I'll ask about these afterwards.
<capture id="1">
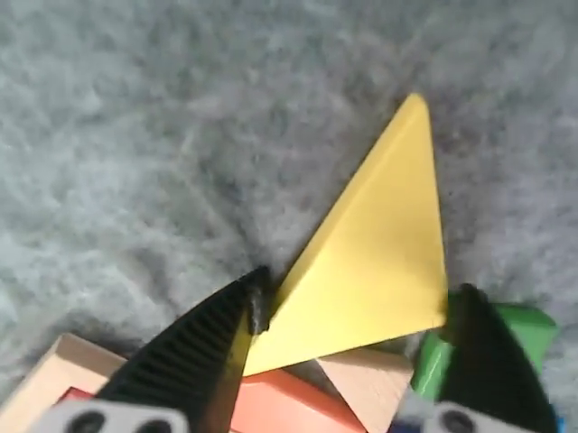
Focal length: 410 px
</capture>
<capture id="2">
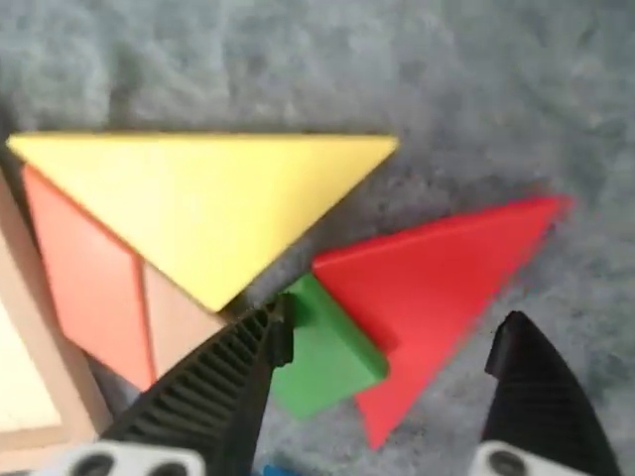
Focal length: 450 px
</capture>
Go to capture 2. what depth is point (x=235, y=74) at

I'd say 4.5 inches.

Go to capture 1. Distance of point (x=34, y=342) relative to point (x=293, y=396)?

Approximately 3.3 inches.

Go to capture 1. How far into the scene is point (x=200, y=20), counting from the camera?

About 3.3 inches from the camera.

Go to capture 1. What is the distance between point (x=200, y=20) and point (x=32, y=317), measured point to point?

Straight line: 4.0 inches.

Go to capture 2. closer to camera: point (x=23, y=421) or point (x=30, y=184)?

Looks like point (x=30, y=184).

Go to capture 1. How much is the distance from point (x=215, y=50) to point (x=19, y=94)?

My estimate is 1.8 inches.

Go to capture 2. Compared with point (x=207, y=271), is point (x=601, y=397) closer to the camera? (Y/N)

N

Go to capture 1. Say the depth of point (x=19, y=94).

I'd estimate 3.6 inches.

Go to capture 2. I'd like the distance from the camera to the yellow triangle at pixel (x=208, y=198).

The depth is 4.6 inches.

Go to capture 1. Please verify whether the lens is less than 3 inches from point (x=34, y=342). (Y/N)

N

